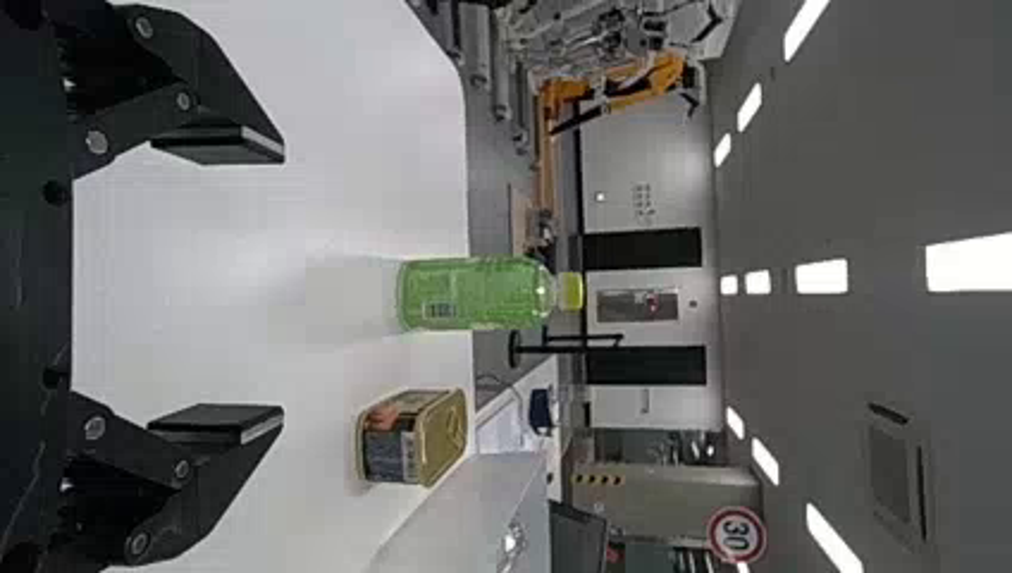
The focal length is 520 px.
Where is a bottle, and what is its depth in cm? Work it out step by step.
Pixel: (483, 292)
Edge pixels: (399, 293), (583, 293)
Size in the image = 583 - 399 = 184 px
Actual size ≈ 15.0 cm
Distance from the camera = focal length * actual size / size in the image = 520 * 15.0 / 184 = 42.4 cm
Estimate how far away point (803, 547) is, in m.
5.375
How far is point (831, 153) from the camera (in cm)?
444.8
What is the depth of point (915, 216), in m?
3.230
